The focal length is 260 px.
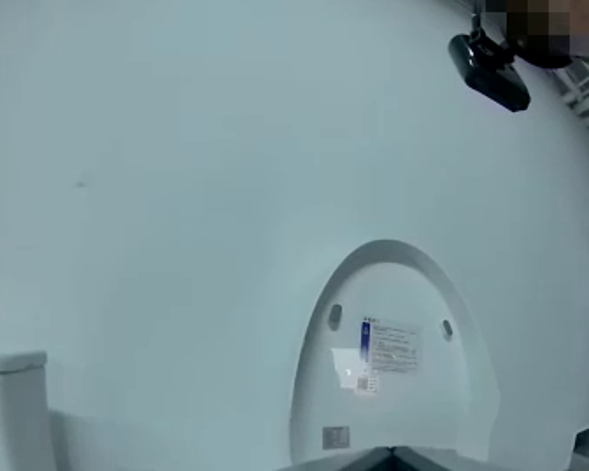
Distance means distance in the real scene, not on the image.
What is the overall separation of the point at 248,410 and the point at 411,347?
35.0 cm

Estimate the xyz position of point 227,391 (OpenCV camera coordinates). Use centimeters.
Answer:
(-14.3, 28.0, 45.4)

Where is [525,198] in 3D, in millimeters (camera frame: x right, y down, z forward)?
(818, -195, 757)

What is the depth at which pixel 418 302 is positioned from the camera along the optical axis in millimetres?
511

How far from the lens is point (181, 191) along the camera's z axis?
57.2 cm

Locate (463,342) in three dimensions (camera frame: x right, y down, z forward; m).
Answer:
(0.362, 0.223, 0.458)

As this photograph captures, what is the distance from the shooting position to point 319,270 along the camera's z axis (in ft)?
1.81

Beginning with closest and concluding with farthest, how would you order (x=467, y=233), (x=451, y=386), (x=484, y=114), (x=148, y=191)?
1. (x=451, y=386)
2. (x=148, y=191)
3. (x=467, y=233)
4. (x=484, y=114)

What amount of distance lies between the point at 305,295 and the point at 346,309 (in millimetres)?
90

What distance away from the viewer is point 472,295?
585mm

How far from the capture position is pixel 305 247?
1.846ft

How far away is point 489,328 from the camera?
56.1cm

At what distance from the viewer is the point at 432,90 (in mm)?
813

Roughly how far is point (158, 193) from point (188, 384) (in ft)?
1.23

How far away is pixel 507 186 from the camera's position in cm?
75.0

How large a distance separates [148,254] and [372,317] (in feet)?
1.49

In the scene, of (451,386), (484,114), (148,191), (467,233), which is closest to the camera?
(451,386)

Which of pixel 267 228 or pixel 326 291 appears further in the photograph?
pixel 267 228

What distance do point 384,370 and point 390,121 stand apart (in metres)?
0.66

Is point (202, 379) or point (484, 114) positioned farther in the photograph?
point (484, 114)

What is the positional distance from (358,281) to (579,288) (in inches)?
42.97

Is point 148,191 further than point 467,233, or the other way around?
point 467,233

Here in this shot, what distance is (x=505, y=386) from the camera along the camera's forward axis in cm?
50.9
